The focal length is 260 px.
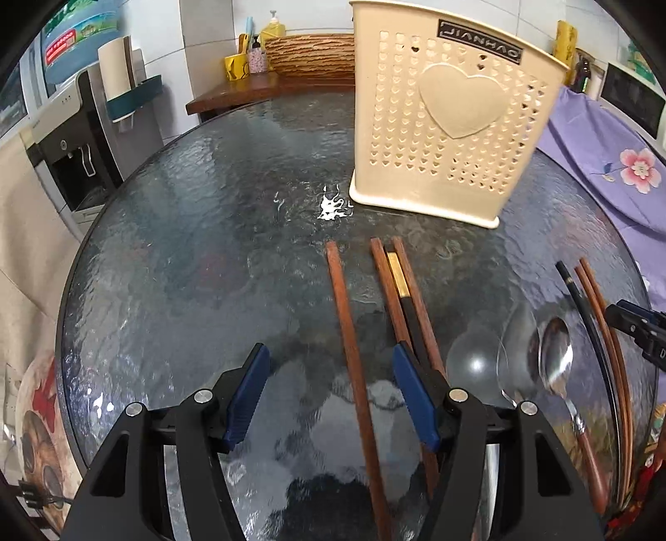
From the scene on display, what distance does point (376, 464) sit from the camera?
0.10 metres

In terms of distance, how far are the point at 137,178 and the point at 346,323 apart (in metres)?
0.34

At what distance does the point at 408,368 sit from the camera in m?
0.09

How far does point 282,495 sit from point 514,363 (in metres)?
0.15

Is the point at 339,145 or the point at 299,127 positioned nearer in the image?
the point at 339,145

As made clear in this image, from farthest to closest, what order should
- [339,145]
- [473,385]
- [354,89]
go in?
[354,89] → [339,145] → [473,385]

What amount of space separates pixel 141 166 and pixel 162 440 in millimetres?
386

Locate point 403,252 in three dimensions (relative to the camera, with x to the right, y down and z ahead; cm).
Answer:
(4.6, -1.8, 16.0)

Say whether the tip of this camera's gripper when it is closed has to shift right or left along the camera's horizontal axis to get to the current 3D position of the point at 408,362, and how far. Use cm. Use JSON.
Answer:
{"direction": "right", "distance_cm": 3.0}

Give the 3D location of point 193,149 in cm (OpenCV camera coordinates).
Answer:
(-19.6, -18.4, 28.6)

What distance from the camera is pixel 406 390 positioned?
0.304 feet

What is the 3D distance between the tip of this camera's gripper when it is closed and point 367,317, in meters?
0.03

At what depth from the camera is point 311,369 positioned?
0.12 metres

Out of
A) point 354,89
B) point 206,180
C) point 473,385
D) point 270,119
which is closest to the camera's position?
point 473,385

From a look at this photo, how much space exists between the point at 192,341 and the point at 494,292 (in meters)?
0.20

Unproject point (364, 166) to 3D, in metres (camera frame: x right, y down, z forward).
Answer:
(0.024, -0.083, 0.173)

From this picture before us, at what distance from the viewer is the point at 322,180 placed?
0.22m

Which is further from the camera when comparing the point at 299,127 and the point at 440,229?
the point at 299,127

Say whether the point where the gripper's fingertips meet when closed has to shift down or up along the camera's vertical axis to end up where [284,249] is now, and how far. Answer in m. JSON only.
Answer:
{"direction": "up", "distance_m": 0.056}

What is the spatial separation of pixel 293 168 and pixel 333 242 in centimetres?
11.2

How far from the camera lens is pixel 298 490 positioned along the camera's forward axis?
0.288ft

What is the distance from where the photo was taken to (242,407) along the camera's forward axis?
0.257 feet

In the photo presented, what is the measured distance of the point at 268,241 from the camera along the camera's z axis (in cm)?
17.6

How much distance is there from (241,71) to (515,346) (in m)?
1.05

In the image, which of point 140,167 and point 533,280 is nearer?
point 533,280

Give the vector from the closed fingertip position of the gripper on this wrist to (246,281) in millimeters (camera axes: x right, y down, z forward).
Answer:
(-54, -34, 26)

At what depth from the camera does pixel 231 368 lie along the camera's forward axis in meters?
0.12
